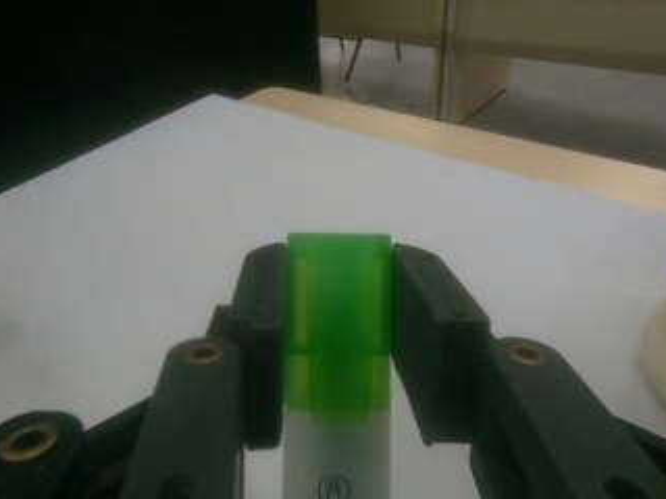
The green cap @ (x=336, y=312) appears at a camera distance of 4in.
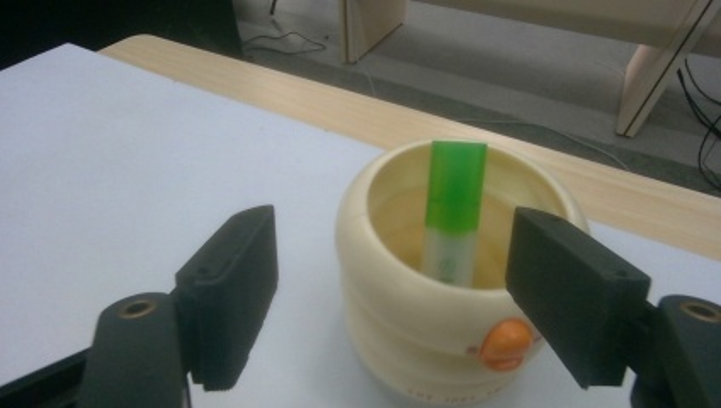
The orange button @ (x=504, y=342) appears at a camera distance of 5in.
